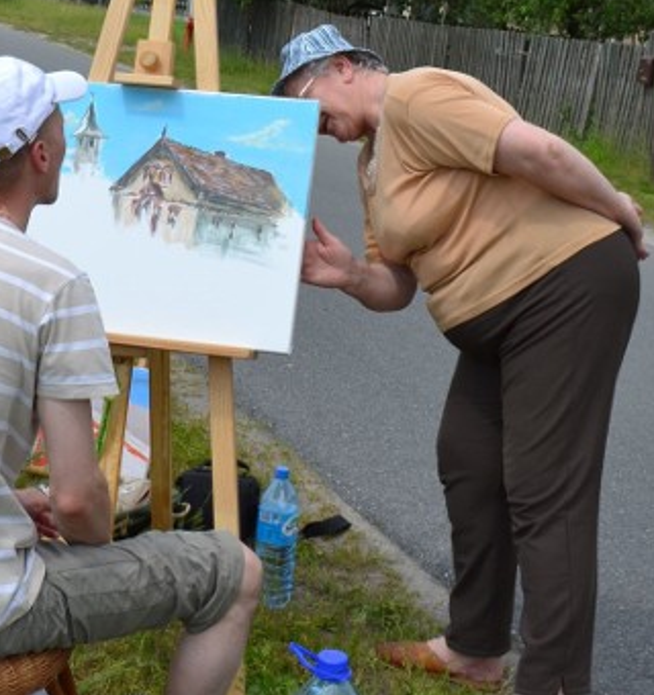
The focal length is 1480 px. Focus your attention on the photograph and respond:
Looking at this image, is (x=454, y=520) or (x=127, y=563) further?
(x=454, y=520)

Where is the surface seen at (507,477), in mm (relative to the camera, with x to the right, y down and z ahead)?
(451, 322, 3735)

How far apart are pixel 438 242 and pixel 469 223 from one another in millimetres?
97

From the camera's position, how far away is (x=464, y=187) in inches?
143

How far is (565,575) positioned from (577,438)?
334 millimetres

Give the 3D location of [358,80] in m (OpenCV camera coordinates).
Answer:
(0.08, -0.68, 3.74)

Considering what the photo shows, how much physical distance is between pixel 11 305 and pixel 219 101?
4.81ft

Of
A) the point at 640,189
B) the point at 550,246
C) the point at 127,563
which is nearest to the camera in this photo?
the point at 127,563

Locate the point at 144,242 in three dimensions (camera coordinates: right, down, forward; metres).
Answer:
(-0.49, -0.28, 3.98)

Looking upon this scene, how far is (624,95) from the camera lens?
671 inches

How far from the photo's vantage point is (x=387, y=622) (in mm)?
4509

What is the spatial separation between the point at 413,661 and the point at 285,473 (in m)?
0.72

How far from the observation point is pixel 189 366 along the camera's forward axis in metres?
7.57

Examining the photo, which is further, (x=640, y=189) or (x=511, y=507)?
(x=640, y=189)

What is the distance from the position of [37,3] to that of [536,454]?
40.8 meters

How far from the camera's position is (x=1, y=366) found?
2.62 metres

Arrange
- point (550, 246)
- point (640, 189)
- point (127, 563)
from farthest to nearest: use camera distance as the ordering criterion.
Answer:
1. point (640, 189)
2. point (550, 246)
3. point (127, 563)

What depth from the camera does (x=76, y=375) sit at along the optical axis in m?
2.66

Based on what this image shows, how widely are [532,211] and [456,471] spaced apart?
776mm

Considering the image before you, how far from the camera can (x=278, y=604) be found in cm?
451

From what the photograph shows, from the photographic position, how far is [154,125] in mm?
4019

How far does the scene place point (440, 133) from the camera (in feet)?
11.6
